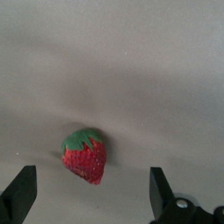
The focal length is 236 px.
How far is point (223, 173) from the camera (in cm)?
19.0
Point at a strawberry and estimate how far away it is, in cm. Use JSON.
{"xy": [85, 157], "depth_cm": 15.8}
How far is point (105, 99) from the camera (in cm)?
17.4
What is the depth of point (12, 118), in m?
0.176
